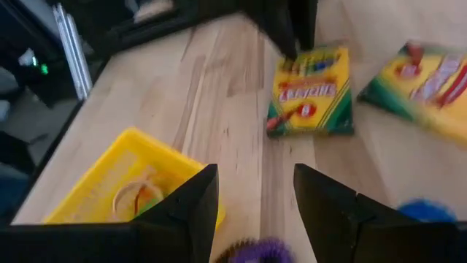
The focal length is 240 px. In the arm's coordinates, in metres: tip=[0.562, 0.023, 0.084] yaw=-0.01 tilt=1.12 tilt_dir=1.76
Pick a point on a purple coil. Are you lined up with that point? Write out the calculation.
Purple coil: pixel (270, 250)
Where the gripper would land if it went straight down: (297, 229)
Offset right in the image ≈ -0.017 m
Offset up in the image ≈ -0.016 m
Image right, in the arm's axes = (cos(yaw), sin(yaw)) = (cos(-0.01), sin(-0.01)) = (1.000, -0.010)
Image up, in the arm's axes = (-sin(yaw), cos(yaw)) = (0.010, 1.000)
Move = offset right × image right + offset up × image up = -0.017 × (1.000, -0.010) + (-0.016) × (0.010, 1.000) = (-0.017, -0.016) m
Goal = tip + move = (0.562, 0.023) + (-0.017, -0.016) = (0.545, 0.007) m
Length of the move = √((-0.017)² + (-0.016)²) = 0.023 m
Lined up (within 0.02 m)? 0.023 ≥ 0.02, so no
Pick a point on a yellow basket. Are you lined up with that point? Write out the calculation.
Yellow basket: pixel (139, 156)
Where the gripper would land if it went straight down: (297, 229)
Offset right in the image ≈ -0.125 m
Offset up in the image ≈ 0.068 m
Image right, in the arm's axes = (cos(yaw), sin(yaw)) = (cos(-0.01), sin(-0.01)) = (1.000, -0.010)
Image up, in the arm's axes = (-sin(yaw), cos(yaw)) = (0.010, 1.000)
Move = offset right × image right + offset up × image up = -0.125 × (1.000, -0.010) + 0.068 × (0.010, 1.000) = (-0.124, 0.069) m
Goal = tip + move = (0.562, 0.023) + (-0.124, 0.069) = (0.438, 0.092) m
Length of the move = √((-0.124)² + 0.069²) = 0.142 m
Lined up (within 0.02 m)? 0.142 ≥ 0.02, so no
